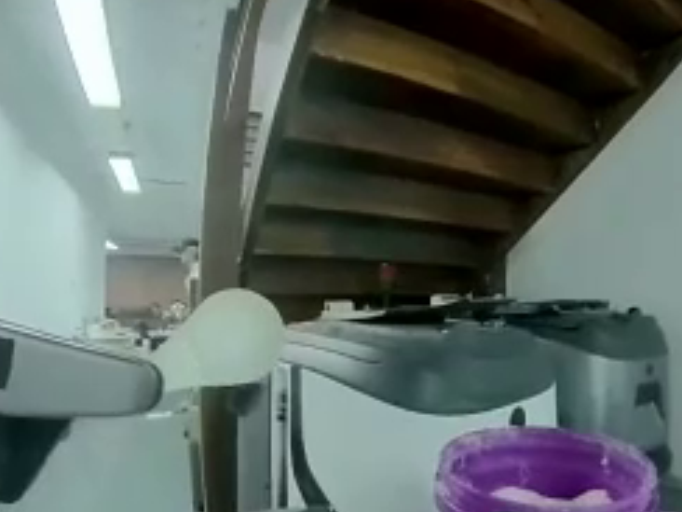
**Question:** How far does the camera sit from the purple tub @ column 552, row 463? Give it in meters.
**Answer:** 0.379 m

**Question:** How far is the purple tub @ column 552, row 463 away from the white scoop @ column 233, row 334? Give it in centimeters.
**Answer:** 31.8 cm

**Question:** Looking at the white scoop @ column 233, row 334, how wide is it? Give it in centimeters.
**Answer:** 6.1 cm

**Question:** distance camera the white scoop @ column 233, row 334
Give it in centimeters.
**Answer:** 20.0 cm

